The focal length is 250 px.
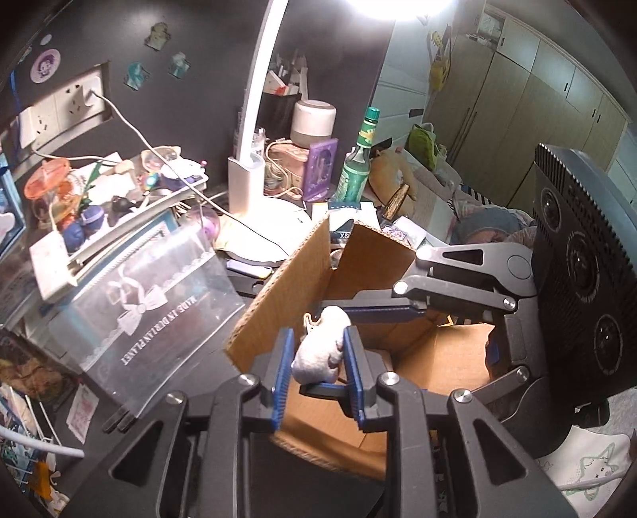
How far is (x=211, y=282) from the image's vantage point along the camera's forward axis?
0.292m

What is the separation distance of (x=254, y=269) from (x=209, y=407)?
0.317 metres

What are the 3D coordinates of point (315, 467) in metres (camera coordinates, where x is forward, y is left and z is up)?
(0.217, 0.002, -0.232)

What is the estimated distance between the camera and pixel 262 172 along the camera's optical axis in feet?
1.222

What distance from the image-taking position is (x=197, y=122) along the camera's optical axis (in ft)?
1.175

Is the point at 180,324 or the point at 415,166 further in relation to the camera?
the point at 415,166

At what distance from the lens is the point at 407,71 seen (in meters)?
0.826

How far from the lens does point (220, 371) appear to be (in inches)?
10.78

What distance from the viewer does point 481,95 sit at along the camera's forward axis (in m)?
1.504

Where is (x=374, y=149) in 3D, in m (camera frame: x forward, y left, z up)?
(0.854, -0.223, 0.467)

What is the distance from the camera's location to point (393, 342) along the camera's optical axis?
0.298 metres

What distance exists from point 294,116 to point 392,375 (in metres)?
0.509

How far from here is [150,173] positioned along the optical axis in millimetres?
248

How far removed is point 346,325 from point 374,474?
0.294 ft

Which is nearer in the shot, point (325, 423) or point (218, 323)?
point (325, 423)

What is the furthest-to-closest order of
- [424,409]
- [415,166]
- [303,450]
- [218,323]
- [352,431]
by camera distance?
[415,166], [218,323], [352,431], [303,450], [424,409]

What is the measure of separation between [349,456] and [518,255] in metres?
0.165

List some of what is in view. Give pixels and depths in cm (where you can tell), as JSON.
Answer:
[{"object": "dark worktop", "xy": [207, 383], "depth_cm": 26.0}, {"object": "clear plastic case", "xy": [151, 303]}, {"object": "open cardboard box", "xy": [279, 295], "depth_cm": 17.0}, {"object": "small grey-white plush toy", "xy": [319, 349], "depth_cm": 10.6}]
